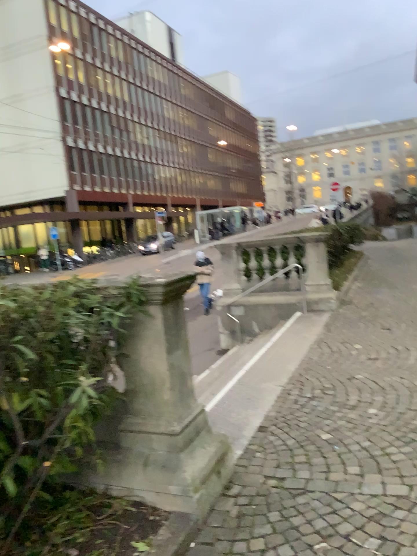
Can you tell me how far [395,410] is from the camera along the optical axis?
3938mm

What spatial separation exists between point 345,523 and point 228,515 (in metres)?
0.67

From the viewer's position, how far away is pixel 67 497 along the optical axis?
9.10 feet

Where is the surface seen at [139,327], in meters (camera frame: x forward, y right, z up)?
(2.86, -0.43, -0.35)

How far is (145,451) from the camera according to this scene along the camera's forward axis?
2824 millimetres

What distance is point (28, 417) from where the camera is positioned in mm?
2559

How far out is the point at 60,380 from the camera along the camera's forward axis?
2287 millimetres

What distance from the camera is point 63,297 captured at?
2607 mm

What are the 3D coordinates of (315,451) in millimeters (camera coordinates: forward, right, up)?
(3352, 783, -1311)

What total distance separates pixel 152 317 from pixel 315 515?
147cm

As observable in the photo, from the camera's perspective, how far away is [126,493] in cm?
279

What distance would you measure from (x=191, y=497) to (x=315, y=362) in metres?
2.55

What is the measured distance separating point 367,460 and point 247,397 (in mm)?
1498

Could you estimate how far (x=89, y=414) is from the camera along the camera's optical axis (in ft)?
8.59

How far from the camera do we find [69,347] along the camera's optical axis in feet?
8.71

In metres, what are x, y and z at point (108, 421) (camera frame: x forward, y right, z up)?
(2.84, -0.61, -0.92)

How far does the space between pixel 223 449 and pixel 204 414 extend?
28 cm
